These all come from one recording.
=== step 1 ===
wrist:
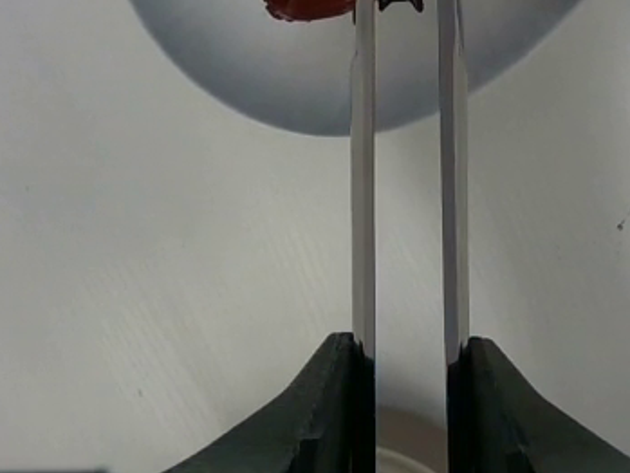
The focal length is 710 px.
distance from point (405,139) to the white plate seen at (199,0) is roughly 9.5cm
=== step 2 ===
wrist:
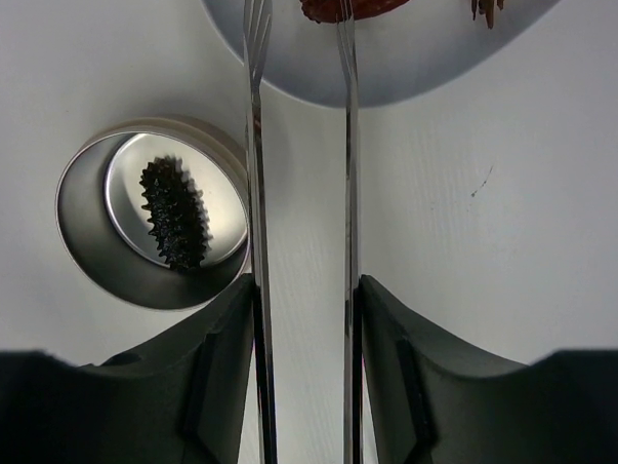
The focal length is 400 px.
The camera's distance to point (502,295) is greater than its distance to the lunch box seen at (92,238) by 5.3cm.
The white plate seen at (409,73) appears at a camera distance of 22.1cm.
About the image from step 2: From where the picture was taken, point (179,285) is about 26.8cm away.
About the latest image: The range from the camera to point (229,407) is 9.9cm.
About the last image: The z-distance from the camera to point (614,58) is 23.7cm.
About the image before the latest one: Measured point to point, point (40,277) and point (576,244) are 25.6cm apart.
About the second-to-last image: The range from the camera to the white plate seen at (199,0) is 27.9cm.
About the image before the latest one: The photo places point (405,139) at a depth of 29.3cm.
